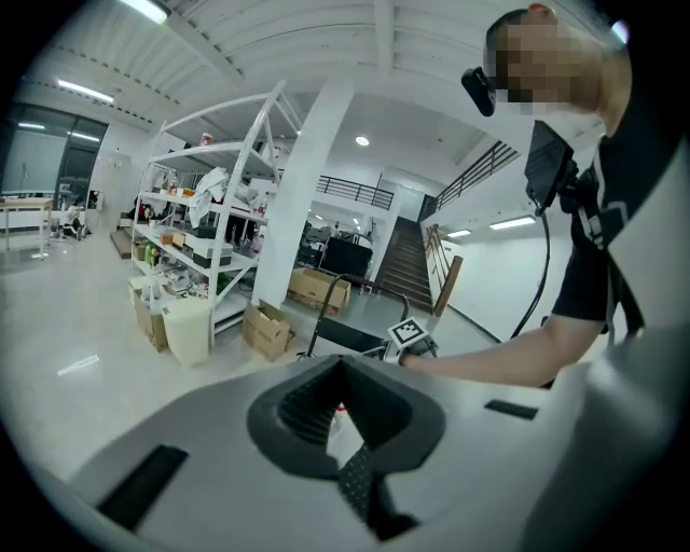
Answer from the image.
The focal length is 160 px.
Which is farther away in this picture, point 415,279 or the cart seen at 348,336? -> point 415,279
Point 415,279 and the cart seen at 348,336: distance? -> 10.3 feet
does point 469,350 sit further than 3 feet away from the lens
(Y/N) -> Y
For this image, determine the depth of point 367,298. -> 8.7 feet
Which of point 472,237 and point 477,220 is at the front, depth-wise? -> point 477,220
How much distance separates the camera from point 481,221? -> 10.8 feet
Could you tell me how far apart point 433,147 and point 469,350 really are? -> 21.1 feet
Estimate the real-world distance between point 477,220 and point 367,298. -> 11.9 feet
